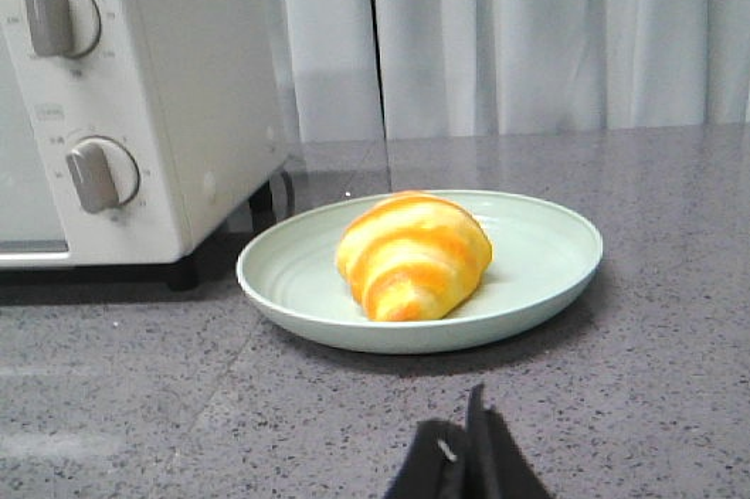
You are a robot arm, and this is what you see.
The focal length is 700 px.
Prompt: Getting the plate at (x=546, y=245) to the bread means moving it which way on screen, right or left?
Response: Left

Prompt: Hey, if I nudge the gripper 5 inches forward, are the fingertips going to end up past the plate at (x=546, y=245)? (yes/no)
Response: No

